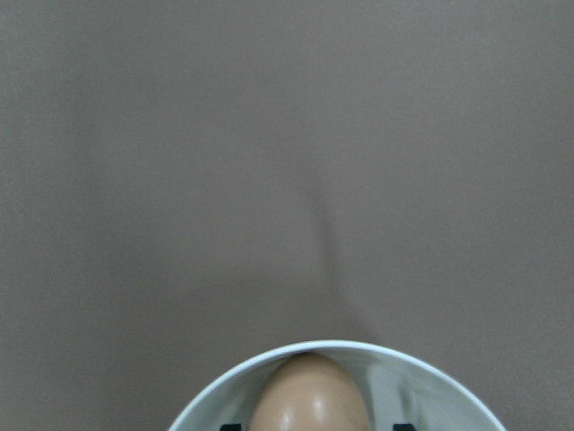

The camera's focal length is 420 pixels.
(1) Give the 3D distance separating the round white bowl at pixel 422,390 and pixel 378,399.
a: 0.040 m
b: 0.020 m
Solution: b
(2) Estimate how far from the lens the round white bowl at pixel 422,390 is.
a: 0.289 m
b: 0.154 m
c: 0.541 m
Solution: b
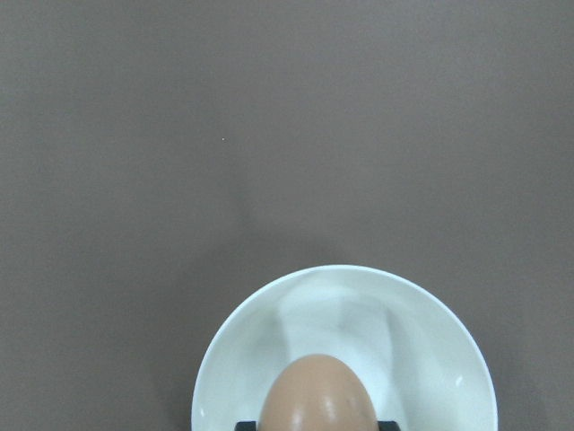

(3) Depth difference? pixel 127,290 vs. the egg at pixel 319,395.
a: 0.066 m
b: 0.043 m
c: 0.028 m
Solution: a
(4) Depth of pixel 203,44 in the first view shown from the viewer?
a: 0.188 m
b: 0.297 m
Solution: a
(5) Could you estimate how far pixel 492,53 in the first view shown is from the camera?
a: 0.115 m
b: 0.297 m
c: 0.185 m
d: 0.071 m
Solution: c
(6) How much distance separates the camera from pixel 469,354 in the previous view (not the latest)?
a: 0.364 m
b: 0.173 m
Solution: b
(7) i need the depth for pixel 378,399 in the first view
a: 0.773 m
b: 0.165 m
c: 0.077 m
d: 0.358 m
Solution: b
